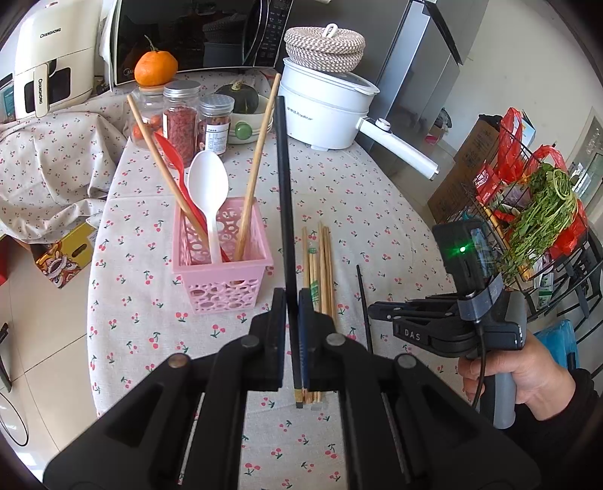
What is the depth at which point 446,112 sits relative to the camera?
6.091 feet

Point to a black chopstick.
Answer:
(285,189)

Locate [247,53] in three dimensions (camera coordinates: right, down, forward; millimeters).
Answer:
(-118, -489, 466)

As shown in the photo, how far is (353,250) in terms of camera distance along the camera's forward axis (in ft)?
1.127

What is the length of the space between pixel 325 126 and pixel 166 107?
0.323m

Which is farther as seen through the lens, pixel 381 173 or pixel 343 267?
pixel 381 173

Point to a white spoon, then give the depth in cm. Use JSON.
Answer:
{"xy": [208, 189], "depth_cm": 18.8}

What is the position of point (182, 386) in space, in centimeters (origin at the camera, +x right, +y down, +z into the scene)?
(-3.3, 4.5, 5.3)

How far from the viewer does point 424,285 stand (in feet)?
1.082

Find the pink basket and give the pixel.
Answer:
(222, 260)

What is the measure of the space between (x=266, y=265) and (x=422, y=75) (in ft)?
2.590

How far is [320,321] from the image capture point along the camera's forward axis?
3.55 inches

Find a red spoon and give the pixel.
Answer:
(173, 158)

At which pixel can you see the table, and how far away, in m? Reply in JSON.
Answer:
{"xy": [358, 196], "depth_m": 0.437}

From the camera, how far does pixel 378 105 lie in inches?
22.35

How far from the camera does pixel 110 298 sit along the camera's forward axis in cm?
20.0

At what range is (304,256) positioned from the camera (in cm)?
30.9

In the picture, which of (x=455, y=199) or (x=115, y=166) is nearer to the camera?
(x=115, y=166)

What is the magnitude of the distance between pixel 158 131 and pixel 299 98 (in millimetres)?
299

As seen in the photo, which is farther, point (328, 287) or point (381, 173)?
point (381, 173)

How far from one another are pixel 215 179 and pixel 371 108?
0.605 metres

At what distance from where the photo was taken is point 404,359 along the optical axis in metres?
0.063
